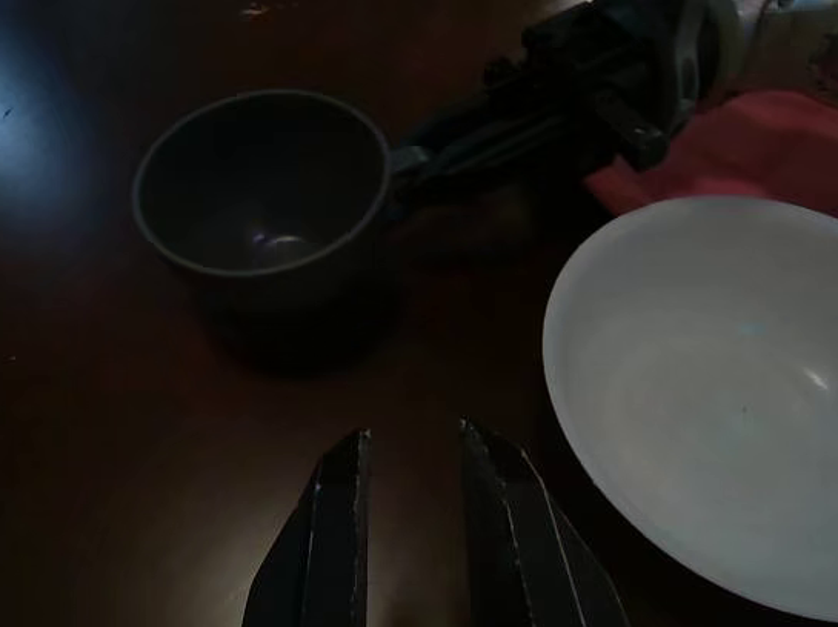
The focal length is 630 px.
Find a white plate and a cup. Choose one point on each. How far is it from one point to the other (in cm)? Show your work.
White plate: at (717, 397), depth ~ 24.5 cm
Cup: at (263, 189), depth ~ 27.8 cm
Offset across the image ~ 20.3 cm
Depth offset = 27.8 - 24.5 = 3.3 cm
Distance = sqrt(offset across the image**2 + depth offset**2) = sqrt(20.3**2 + 3.3**2) = 20.6 cm
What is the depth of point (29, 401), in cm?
25.9
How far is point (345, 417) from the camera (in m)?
0.249
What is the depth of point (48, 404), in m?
0.258
